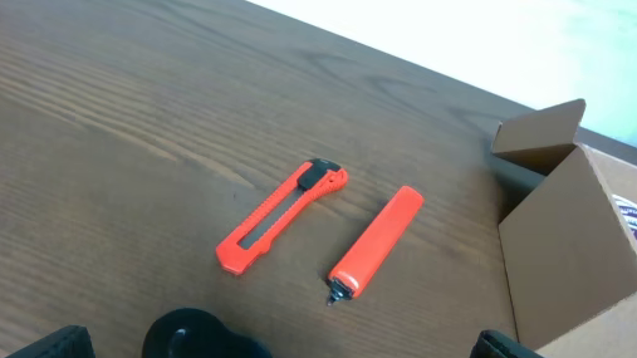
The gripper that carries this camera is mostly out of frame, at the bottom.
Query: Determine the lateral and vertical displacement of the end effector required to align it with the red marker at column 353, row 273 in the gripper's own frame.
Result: Right 4.6 cm; down 7.6 cm.
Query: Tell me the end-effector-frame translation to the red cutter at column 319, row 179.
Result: Right 3.2 cm; down 5.1 cm; forward 23.1 cm.
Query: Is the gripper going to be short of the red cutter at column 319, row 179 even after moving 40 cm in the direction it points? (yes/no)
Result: No.
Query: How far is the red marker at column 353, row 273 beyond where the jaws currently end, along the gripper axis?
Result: 13.9 cm.
